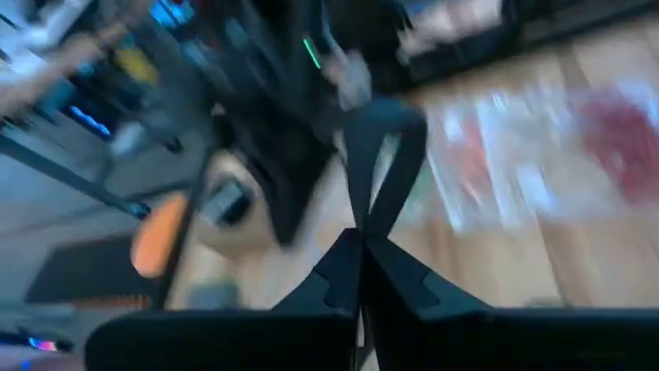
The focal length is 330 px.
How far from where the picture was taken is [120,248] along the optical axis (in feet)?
7.219

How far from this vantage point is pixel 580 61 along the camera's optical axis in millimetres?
385

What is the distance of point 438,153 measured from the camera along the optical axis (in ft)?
1.256

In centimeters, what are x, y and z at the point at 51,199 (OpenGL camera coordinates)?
(-274.5, -10.8, -323.5)

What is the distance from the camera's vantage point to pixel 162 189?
236.1 centimetres

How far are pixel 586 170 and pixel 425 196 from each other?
0.154 m

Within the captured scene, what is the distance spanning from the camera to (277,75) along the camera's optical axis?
0.204m

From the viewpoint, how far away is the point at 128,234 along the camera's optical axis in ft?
7.386

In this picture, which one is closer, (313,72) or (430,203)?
(313,72)

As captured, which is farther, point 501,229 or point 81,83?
point 81,83

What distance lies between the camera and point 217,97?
7.23 inches

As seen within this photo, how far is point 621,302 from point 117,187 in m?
3.158

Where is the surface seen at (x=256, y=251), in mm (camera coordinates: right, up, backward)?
(-104, -88, -464)

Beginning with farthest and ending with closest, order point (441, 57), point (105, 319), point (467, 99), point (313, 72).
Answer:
1. point (105, 319)
2. point (441, 57)
3. point (467, 99)
4. point (313, 72)

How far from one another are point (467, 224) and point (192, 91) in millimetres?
279

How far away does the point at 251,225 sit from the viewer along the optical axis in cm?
42.9

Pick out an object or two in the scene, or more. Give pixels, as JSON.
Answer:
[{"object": "black rubber band", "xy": [381, 155]}]

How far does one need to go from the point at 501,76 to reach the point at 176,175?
7.695ft
